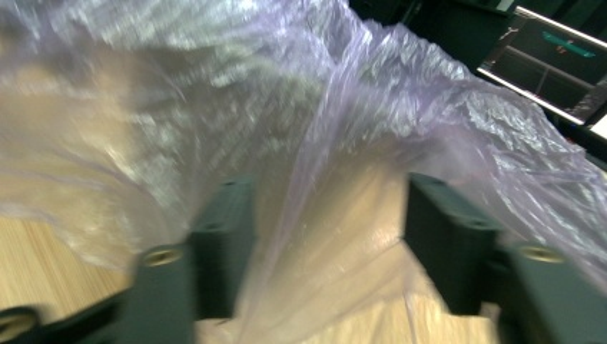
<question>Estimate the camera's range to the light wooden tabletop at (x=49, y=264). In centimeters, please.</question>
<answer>22 cm</answer>
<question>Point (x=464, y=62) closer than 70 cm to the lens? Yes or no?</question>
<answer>No</answer>
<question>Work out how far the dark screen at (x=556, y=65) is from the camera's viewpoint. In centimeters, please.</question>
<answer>152 cm</answer>
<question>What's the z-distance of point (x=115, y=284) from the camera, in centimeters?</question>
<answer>23 cm</answer>
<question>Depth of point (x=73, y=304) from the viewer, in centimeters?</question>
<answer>21 cm</answer>
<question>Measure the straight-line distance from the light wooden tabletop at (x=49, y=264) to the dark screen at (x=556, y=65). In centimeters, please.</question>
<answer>202 cm</answer>
